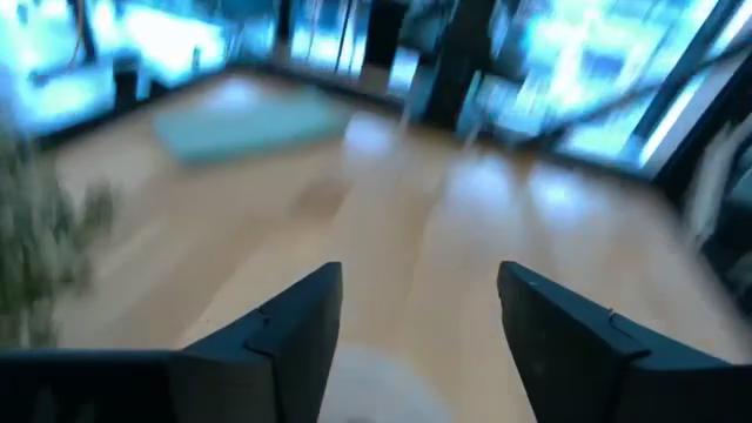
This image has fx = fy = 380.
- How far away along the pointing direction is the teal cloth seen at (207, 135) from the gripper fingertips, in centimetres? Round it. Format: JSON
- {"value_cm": 34}
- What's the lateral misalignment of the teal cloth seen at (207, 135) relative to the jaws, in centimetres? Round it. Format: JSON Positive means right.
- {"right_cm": -21}
